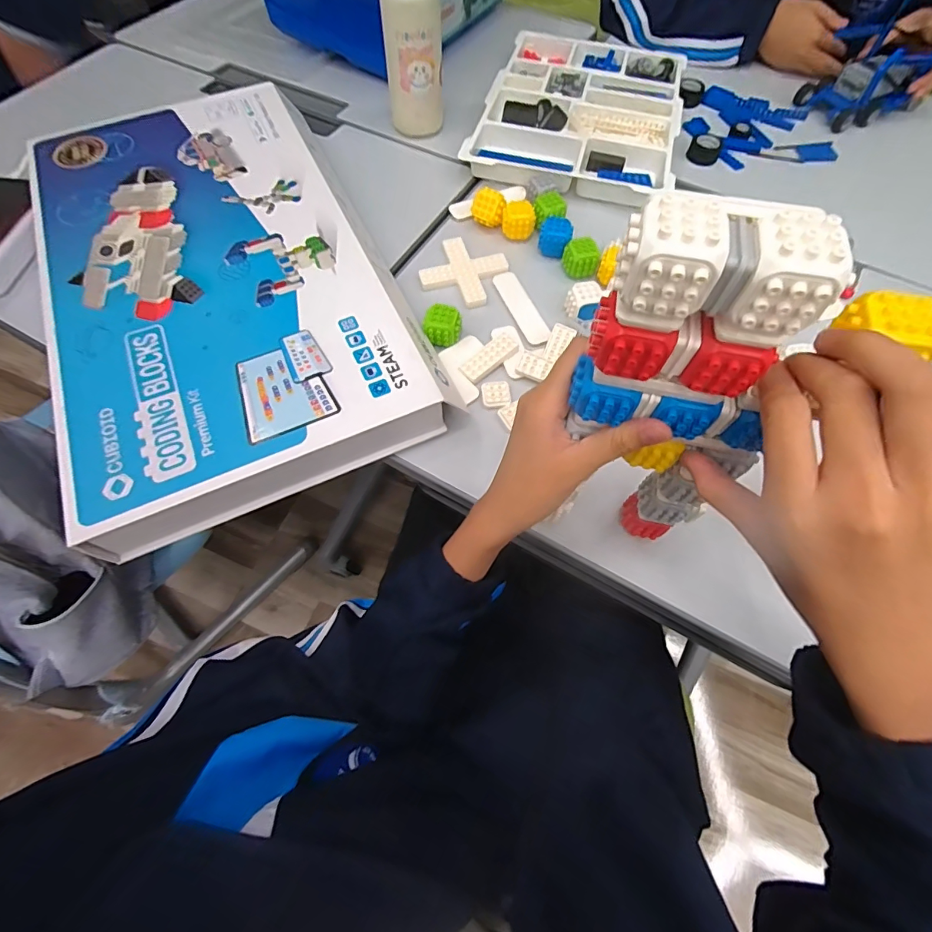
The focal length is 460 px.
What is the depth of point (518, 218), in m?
0.530
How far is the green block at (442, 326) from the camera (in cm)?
47.1
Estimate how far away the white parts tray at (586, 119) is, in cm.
65.3
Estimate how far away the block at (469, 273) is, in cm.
52.9
